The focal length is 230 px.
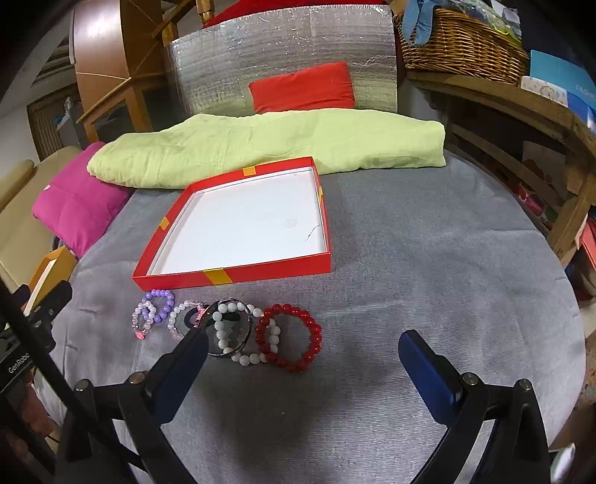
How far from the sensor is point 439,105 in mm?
712

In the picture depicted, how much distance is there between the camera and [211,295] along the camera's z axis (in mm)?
248

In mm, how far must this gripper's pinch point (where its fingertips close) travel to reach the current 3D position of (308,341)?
76

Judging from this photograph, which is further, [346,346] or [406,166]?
[406,166]

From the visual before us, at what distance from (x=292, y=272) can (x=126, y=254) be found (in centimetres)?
33.8

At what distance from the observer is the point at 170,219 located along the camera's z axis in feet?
1.178

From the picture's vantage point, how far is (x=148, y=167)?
16.06 inches

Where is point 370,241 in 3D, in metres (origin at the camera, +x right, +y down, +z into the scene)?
(0.084, -0.025, 0.275)

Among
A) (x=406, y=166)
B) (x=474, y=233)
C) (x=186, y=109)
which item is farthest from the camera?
(x=186, y=109)

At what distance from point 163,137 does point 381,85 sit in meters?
0.844

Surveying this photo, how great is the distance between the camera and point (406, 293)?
0.704ft

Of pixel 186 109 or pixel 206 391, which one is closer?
pixel 206 391

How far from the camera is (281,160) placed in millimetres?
429

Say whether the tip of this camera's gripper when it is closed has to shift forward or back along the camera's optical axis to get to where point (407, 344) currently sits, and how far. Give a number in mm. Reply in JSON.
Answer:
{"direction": "back", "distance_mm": 33}

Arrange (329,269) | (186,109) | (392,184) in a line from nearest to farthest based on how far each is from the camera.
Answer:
(329,269), (392,184), (186,109)

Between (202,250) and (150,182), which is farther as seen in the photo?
(150,182)

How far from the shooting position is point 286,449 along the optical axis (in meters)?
0.133

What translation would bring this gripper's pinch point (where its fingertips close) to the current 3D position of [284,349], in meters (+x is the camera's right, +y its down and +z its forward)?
(-0.017, 0.042, 0.064)

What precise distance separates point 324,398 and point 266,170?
0.400 metres

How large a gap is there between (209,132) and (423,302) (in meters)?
0.585

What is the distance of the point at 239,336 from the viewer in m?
0.208

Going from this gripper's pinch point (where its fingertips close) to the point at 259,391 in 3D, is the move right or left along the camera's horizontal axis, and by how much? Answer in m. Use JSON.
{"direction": "left", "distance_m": 0.037}

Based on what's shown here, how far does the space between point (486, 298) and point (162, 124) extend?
4.078 feet

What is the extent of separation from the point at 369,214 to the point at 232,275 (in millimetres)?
205

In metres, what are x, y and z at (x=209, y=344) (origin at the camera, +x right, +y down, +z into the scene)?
(-0.092, 0.082, 0.204)

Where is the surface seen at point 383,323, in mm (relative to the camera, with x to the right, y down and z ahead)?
(75, 57, 196)

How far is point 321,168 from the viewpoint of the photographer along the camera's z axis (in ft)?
1.366
